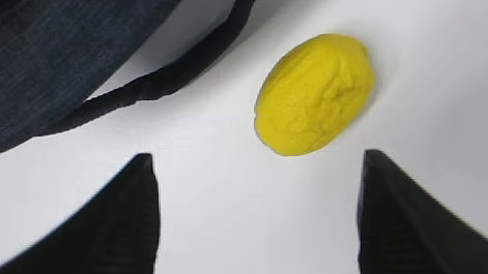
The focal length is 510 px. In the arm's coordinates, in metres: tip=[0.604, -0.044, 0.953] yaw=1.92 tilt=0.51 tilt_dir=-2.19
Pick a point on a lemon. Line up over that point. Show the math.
Lemon: pixel (315, 95)
Where the gripper would land: (328, 131)
Error right in the picture ≈ -0.006 m
Error up in the picture ≈ 0.017 m
Picture right, in the arm's axes = (cos(yaw), sin(yaw)) = (cos(1.92), sin(1.92)) = (-0.342, 0.940)
Picture up, in the arm's axes = (-sin(yaw), cos(yaw)) = (-0.940, -0.342)
Move = error right × picture right + error up × picture up = -0.006 × (-0.342, 0.940) + 0.017 × (-0.940, -0.342) = (-0.014, -0.011) m
Goal = tip + move = (0.604, -0.044) + (-0.014, -0.011) = (0.590, -0.055) m
Length of the move = √((-0.014)² + (-0.011)²) = 0.018 m
Lined up before the move (within 0.02 m)? 0.018 < 0.02, so yes
